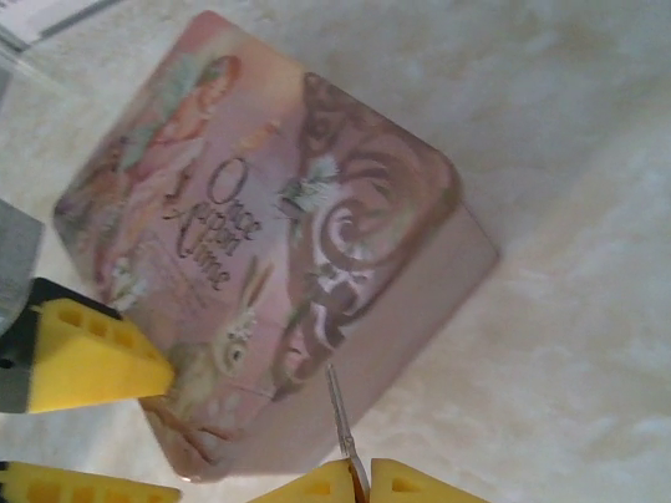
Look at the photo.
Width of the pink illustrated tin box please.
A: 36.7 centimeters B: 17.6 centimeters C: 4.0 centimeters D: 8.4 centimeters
B
